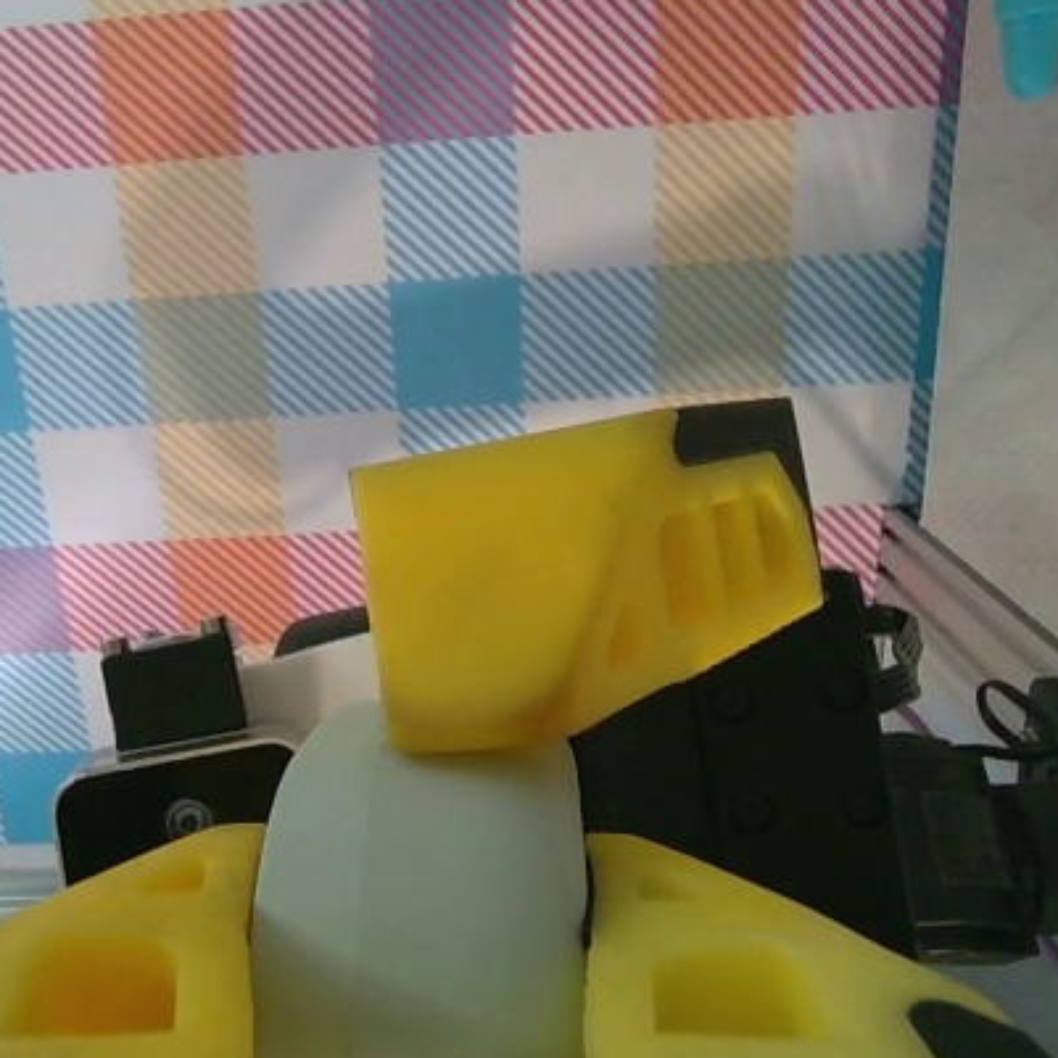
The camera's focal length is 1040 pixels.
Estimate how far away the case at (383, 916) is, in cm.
7.9
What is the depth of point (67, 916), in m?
0.075
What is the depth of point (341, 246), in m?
0.683
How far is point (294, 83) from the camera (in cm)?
65.2
